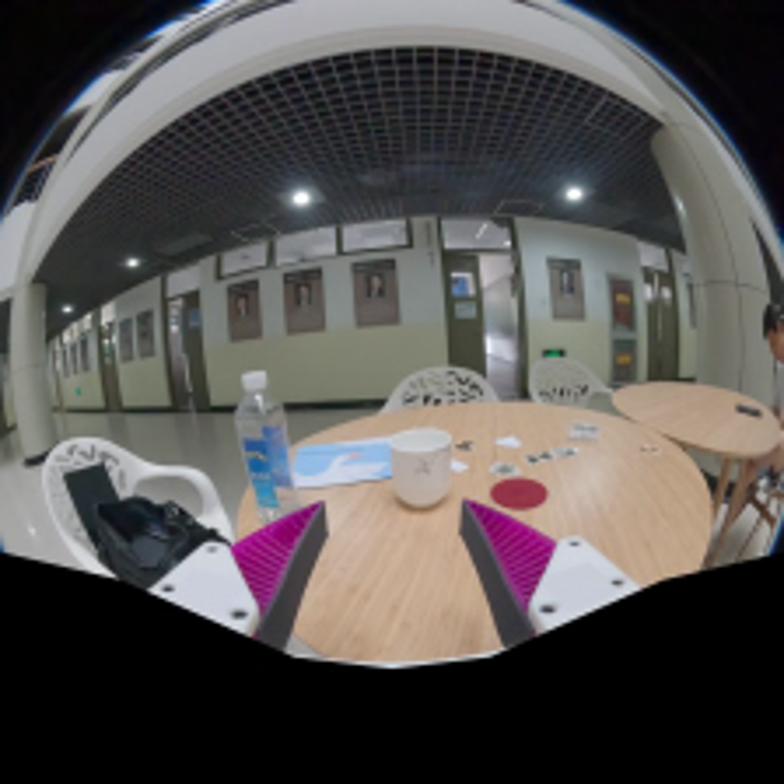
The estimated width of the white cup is 8 centimeters.
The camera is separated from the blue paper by 61 centimeters.
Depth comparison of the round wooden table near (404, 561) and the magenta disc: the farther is the magenta disc.
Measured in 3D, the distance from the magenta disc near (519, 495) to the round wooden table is 22 centimeters.
